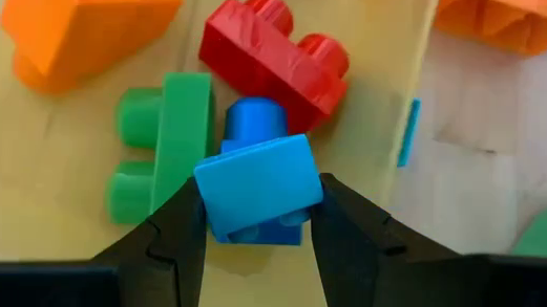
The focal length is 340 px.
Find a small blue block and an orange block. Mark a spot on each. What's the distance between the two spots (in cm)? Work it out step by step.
Small blue block: at (258, 187), depth ≈ 8.7 cm
Orange block: at (79, 6), depth ≈ 11.2 cm
Gap in the image plane ≈ 7.9 cm
Depth gap = 11.2 - 8.7 = 2.5 cm
Straight-line distance = √(gap in the image plane² + depth gap²) = √(7.9² + 2.5²) = 8.3 cm
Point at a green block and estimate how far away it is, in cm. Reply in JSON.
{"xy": [160, 144], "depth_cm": 12.7}
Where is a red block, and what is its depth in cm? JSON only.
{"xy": [273, 46], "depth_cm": 13.7}
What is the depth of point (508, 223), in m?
0.164
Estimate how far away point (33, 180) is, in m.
0.152
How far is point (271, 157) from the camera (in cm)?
8.8
